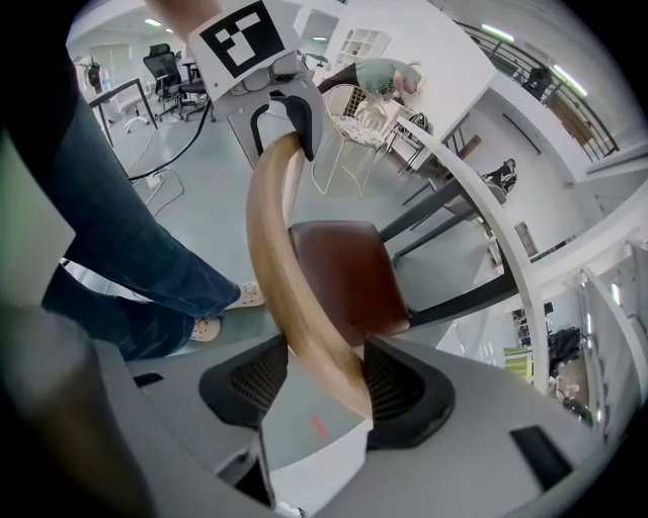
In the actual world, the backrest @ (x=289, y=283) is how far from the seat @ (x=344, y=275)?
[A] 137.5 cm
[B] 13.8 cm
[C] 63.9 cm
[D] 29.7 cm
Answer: D
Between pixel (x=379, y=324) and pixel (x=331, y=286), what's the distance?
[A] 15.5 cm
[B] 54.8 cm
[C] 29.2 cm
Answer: A
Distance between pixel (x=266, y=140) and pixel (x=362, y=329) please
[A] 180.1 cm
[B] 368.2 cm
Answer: A
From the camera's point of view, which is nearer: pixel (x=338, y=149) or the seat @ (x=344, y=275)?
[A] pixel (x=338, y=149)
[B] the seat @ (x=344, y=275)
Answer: B
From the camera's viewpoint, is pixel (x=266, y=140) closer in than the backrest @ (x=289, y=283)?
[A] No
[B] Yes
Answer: A
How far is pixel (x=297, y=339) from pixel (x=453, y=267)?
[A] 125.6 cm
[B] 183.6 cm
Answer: B
